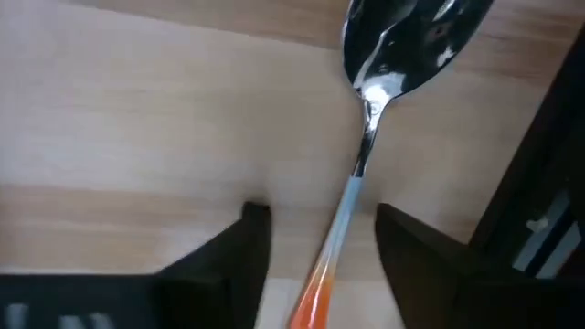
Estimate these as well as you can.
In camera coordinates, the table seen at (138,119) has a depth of 89mm.
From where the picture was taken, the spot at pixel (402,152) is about 104mm away.
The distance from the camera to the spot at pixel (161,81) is 85mm.
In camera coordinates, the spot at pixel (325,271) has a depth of 120mm.
